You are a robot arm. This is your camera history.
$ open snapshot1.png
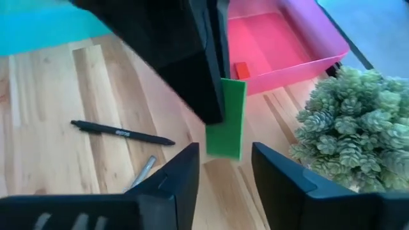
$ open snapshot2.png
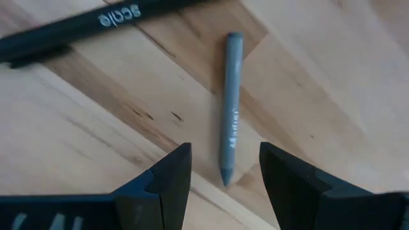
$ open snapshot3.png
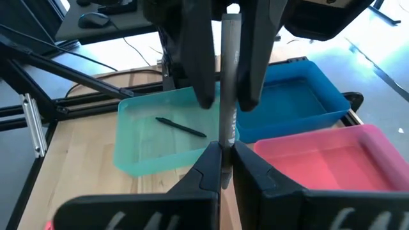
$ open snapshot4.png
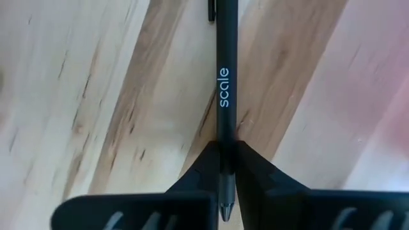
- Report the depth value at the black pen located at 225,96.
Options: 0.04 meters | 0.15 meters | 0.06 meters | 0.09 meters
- 0.09 meters
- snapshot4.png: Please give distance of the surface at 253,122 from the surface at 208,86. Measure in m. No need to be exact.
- 0.03 meters
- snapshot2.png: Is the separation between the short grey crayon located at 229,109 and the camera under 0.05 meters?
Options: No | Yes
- No
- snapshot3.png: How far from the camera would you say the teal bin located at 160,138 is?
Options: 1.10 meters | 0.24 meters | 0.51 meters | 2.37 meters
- 0.51 meters
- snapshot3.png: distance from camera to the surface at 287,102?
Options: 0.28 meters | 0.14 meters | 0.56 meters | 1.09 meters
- 0.56 meters
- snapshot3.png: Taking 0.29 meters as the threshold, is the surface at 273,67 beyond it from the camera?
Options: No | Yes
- Yes
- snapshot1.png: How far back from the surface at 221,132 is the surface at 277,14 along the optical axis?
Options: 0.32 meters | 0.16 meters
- 0.32 meters
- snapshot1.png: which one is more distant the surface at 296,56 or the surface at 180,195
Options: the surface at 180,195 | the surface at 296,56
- the surface at 296,56
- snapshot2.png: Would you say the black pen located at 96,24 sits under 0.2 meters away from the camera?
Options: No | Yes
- Yes
